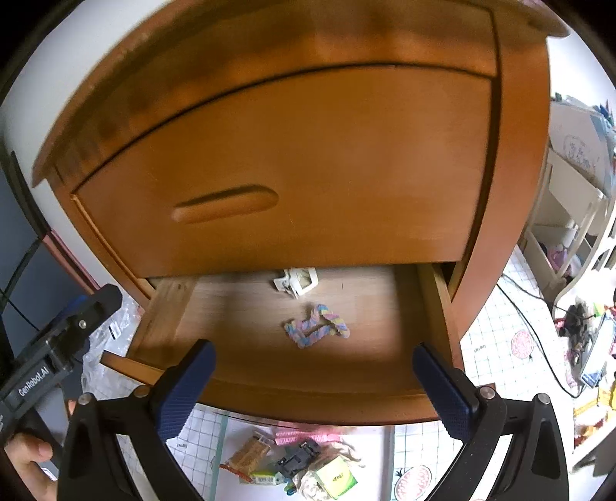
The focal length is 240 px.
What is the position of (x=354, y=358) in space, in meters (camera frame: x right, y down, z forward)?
(0.047, 0.094, 0.241)

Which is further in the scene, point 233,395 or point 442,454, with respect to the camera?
point 442,454

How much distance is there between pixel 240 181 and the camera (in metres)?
0.146

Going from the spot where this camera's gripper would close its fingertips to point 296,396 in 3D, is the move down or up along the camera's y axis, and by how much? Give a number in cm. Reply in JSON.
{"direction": "down", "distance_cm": 4.3}

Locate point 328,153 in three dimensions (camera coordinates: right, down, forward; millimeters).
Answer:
(10, -69, 126)

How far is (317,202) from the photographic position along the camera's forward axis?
154 millimetres

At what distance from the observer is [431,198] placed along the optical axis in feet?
0.448

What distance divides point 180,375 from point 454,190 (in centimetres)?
18.0

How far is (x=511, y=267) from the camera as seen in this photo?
0.448 metres

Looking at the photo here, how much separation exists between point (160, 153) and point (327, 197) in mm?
125

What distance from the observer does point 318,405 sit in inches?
5.03

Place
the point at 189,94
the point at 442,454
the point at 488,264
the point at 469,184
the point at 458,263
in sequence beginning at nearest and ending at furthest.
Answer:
the point at 189,94, the point at 469,184, the point at 488,264, the point at 458,263, the point at 442,454

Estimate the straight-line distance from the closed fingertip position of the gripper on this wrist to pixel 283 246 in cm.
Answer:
8.5

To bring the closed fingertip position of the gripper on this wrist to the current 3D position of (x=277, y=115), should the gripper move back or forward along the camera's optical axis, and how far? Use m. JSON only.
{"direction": "back", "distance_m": 0.019}

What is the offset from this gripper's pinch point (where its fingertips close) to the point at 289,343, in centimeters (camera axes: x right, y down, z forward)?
(-2.7, 4.8, 14.0)

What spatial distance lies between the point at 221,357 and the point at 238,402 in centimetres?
14.7

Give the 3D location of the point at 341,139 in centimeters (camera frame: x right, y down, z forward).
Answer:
(1.7, -7.4, 11.8)

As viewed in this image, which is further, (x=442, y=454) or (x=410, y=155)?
(x=442, y=454)

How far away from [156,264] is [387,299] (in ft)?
0.916

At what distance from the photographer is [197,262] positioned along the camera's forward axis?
21.6 cm

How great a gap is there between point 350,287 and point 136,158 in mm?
277

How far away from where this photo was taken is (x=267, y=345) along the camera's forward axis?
0.889 ft

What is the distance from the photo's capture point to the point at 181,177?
0.144 metres

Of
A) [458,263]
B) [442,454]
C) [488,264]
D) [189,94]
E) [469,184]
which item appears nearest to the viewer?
[189,94]

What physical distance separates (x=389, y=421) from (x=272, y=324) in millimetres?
203

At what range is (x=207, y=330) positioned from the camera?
11.79 inches
